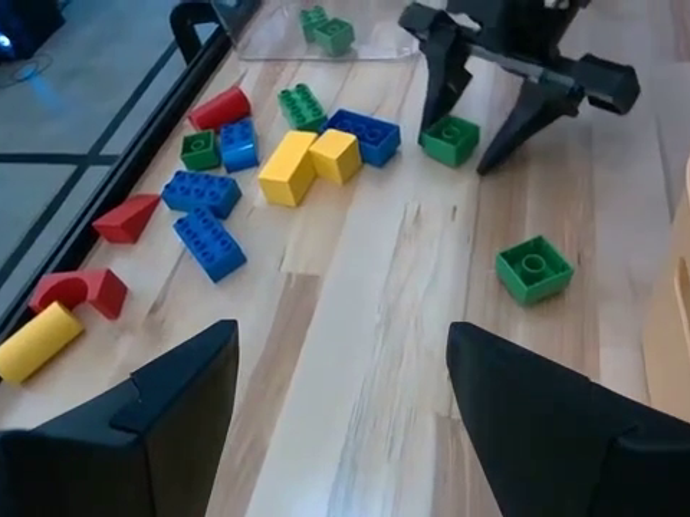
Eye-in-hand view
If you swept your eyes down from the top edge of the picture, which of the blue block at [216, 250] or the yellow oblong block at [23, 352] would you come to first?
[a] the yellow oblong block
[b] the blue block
[b]
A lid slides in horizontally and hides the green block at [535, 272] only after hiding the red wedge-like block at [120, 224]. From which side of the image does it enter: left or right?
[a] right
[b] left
[b]
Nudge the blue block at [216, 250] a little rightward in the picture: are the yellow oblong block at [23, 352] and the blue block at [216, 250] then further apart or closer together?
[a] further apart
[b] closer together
[a]
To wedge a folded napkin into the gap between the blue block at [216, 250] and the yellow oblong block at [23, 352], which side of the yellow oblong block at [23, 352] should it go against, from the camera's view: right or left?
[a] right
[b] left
[a]
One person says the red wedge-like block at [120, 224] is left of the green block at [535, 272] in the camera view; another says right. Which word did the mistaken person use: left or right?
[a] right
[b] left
[a]
